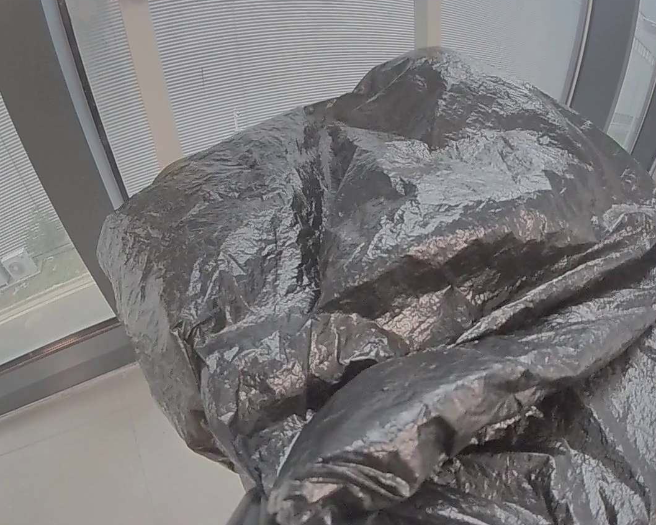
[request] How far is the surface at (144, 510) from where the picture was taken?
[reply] 0.362 metres
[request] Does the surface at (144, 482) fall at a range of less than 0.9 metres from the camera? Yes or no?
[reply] yes
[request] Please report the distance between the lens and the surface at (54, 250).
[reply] 0.441 metres
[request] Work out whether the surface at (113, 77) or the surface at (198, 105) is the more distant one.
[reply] the surface at (198, 105)
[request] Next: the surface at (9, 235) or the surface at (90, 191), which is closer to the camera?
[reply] the surface at (90, 191)
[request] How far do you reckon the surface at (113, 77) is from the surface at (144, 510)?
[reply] 0.671 metres
